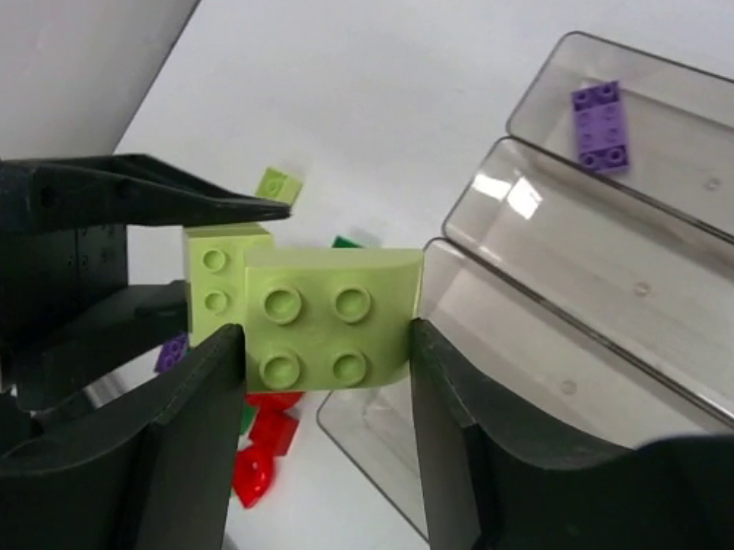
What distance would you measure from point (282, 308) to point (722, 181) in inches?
13.16

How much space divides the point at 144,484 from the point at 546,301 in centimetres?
36.0

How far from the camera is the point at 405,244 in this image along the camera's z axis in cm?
46.7

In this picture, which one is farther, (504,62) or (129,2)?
(129,2)

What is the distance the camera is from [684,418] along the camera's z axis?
1.134 feet

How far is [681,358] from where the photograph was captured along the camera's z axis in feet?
1.16

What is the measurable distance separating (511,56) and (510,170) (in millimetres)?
95

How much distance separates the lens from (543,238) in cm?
41.0

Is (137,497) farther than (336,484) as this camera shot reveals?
No

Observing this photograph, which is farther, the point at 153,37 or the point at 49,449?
the point at 153,37

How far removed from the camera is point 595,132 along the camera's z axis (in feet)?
1.26

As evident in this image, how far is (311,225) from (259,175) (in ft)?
0.30

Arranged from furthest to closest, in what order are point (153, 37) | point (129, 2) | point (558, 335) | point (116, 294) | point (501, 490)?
point (153, 37)
point (129, 2)
point (558, 335)
point (116, 294)
point (501, 490)

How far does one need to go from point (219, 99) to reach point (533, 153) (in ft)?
1.20

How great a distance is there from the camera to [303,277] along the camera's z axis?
132 mm

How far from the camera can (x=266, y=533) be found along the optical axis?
1.582ft

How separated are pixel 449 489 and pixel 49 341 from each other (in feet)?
0.54

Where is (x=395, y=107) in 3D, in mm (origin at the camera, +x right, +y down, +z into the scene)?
(25, -145, 500)

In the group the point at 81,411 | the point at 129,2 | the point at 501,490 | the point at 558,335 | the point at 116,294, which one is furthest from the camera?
the point at 129,2

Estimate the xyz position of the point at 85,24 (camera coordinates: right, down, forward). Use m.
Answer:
(-0.350, -0.312, 0.697)

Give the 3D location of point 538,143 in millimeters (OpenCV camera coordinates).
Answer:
(125, -97, 427)

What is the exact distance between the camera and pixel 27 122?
71.2cm

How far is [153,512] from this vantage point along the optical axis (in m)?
0.08
